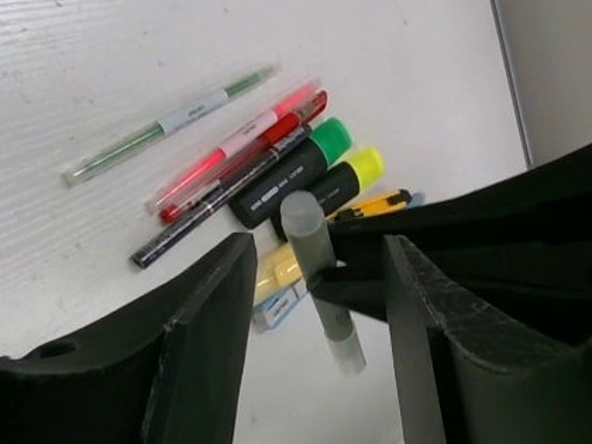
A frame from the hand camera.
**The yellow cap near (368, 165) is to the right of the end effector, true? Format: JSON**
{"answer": true}

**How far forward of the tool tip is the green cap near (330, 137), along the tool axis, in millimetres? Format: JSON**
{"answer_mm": 180}

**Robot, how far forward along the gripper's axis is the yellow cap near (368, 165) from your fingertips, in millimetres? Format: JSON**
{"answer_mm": 184}

